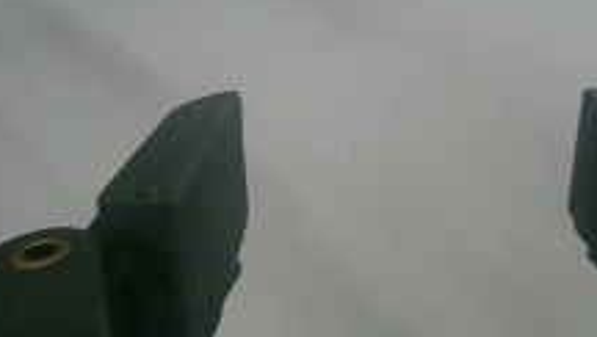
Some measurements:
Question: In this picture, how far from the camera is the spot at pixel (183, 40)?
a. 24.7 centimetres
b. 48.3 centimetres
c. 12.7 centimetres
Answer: a. 24.7 centimetres

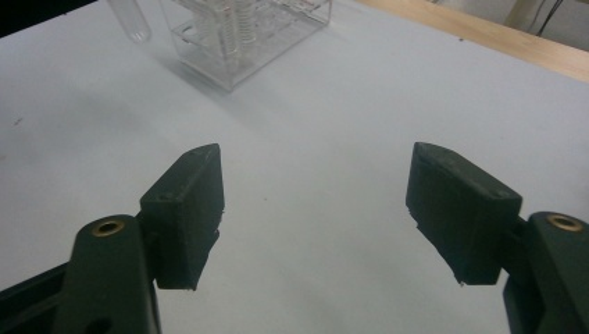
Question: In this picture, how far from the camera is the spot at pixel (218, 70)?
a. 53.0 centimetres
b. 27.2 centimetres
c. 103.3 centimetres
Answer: b. 27.2 centimetres

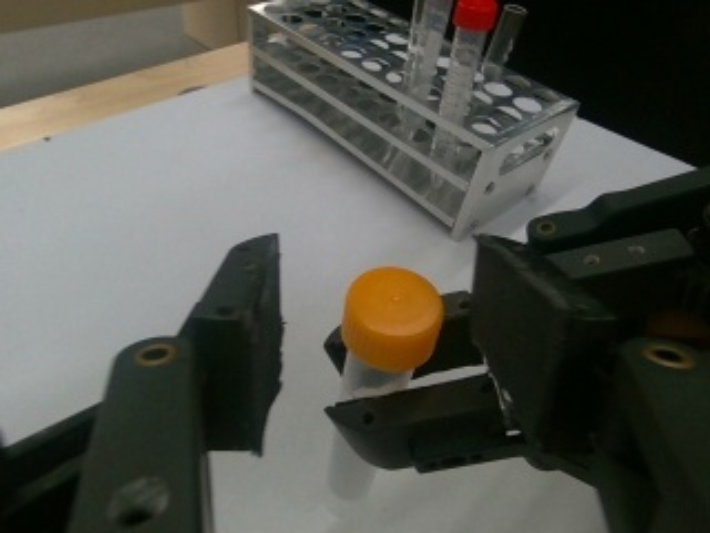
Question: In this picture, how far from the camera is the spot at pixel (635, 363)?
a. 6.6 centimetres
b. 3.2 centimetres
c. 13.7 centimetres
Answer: a. 6.6 centimetres

